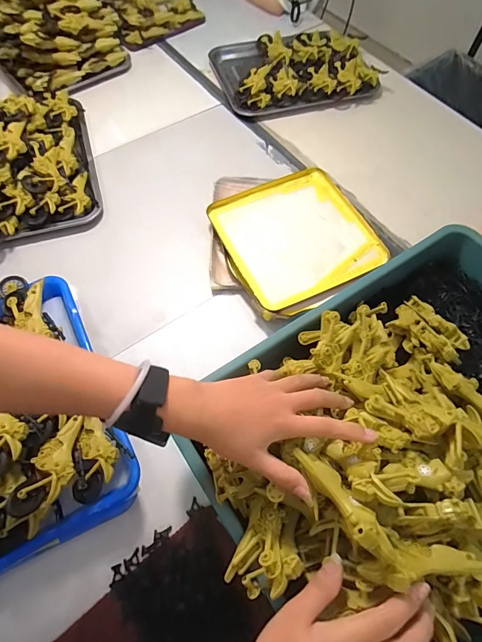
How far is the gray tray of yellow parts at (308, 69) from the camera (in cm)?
82.3
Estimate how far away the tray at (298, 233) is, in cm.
62.7
